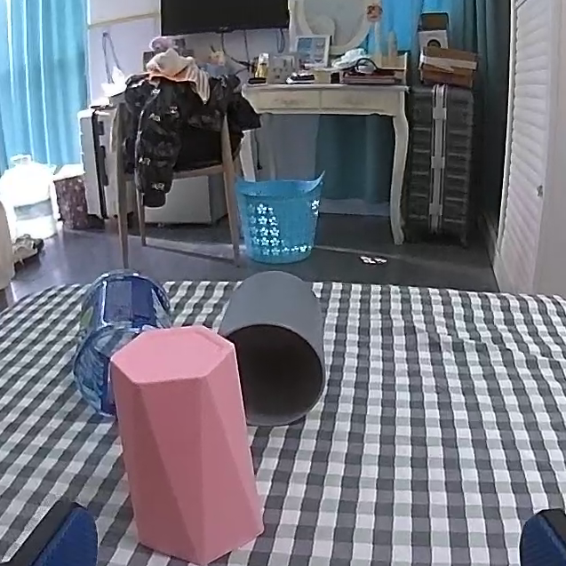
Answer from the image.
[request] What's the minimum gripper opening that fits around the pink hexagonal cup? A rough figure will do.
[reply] about 54 mm
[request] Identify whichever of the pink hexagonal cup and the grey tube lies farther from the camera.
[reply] the grey tube
